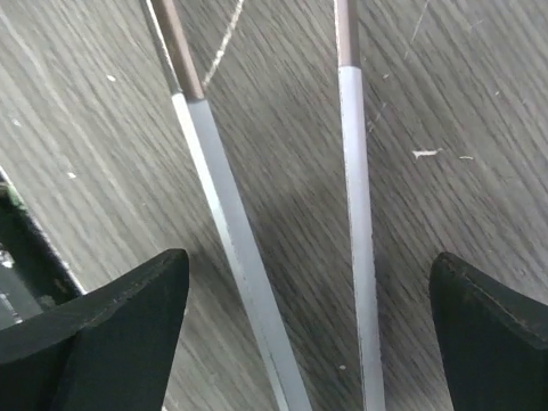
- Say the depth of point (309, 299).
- Somewhere near 154 mm.
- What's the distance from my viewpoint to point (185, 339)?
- Depth: 160 mm.
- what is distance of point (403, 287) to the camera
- Close to 150 mm.
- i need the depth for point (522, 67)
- The depth is 139 mm.
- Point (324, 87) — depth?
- Point (324, 87) sits about 147 mm away.
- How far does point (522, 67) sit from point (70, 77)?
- About 137 mm apart.
